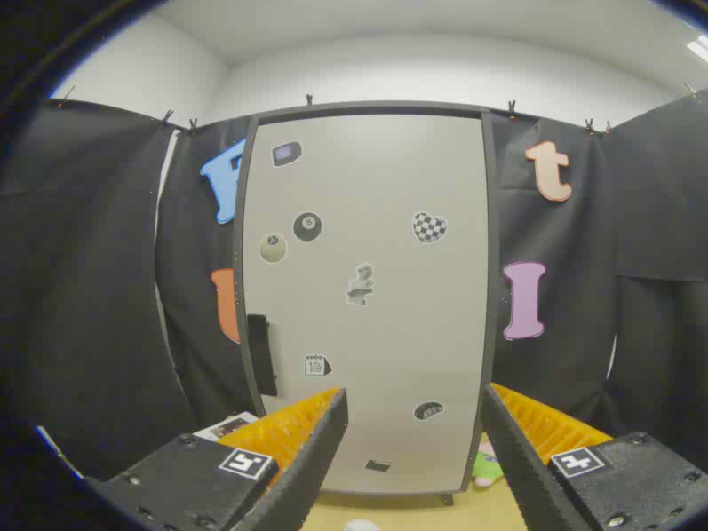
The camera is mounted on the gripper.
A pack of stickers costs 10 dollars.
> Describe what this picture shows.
A gripper with orange-lined fingers faces a tall pale panel with a dark frame and several stickers, with black sheets and colourful letters around it.
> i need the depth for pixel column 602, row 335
roughly 76.4 cm
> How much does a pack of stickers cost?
10 dollars
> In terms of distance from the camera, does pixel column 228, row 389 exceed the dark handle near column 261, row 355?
yes
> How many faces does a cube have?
A cube has six faces.
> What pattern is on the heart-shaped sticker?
It has a black and white checkered pattern.
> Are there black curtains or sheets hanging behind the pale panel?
Yes, black sheets hang on both sides of it.
